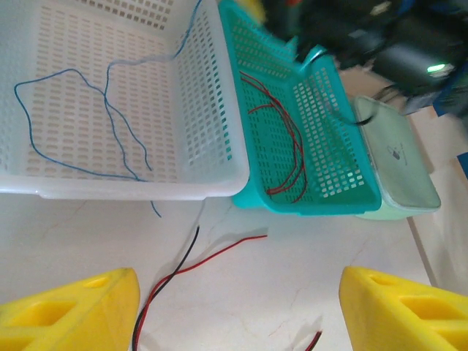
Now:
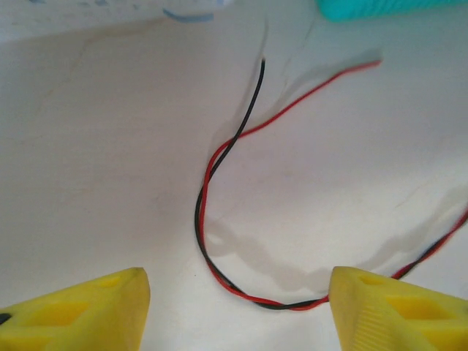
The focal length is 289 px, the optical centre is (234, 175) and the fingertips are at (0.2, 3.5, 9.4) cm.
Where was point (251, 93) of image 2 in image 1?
[187, 246]
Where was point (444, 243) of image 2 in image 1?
out of view
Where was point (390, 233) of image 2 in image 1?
out of view
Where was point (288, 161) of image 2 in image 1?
[204, 295]
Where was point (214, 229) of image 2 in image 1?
[145, 340]
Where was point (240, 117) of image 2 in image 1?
[177, 260]
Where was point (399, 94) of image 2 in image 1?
[277, 257]
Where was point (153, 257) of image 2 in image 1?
out of view
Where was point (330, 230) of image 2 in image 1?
[223, 350]
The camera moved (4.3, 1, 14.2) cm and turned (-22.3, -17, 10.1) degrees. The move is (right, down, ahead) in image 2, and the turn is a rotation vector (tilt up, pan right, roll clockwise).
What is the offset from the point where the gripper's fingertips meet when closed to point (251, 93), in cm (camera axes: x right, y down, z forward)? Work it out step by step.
Match in image 1: (187, 246)
Lens distortion: small
With the camera's turn undone = (187, 246) rotated by (22.3, 17, -10.1) degrees = (277, 131)
Parallax in y = 131 - 93 = 38 px
Pixels from centre = 131 - 175 = -44 px
Depth = (focal length * move down - pixels from centre * move ahead) / parallax = (289 * 1 - (-44) * 14.2) / 38 = (289 - (-624.8)) / 38 = 913.8 / 38 = 24.0 cm
Right of the camera = (x - centre x) * depth / focal length = (251 - 234) * 24.0 / 289 = 1.4 cm
Down from the camera = (y - centre y) * depth / focal length = (93 - 175) * 24.0 / 289 = -6.8 cm
From the fingertips = (right, down, depth) - fingertips = (1.4, -6.8, 24.0) - (0.2, 3.5, 9.4) = (1.2, -10.3, 14.6) cm
Between the fingers? no
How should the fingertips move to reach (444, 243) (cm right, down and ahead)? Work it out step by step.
Match in image 1: out of view, so can't triangulate
Depth by eye ~ 26.6 cm
Right of the camera ~ 19.6 cm
Down from the camera ~ 6.4 cm
From the fingertips = (right, down, depth) - fingertips = (19.6, 6.4, 26.6) - (0.2, 3.5, 9.4) = (19.4, 2.9, 17.2) cm
Between the fingers? no
